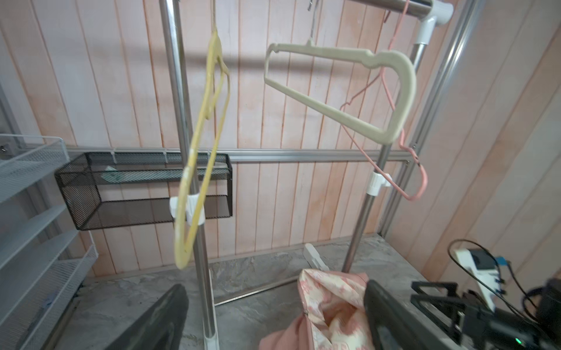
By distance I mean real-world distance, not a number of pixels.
> Determine the distance from pixel (377, 173) to pixel (318, 311).
30.2 centimeters.
> Depth reading at pixel (452, 186)?
69.2 centimeters.
> For the log: distance between pixel (471, 223) and pixel (280, 335)?
70.6 centimeters.
> What's the z-distance of pixel (154, 322) from the camera?
7.2 centimeters.
> please estimate depth for pixel (280, 335)
40.0 centimeters.
> depth from camera for pixel (377, 173)
44.4 centimeters.
> What's farther from the viewpoint: pixel (151, 333) or pixel (318, 311)?
Pixel (318, 311).
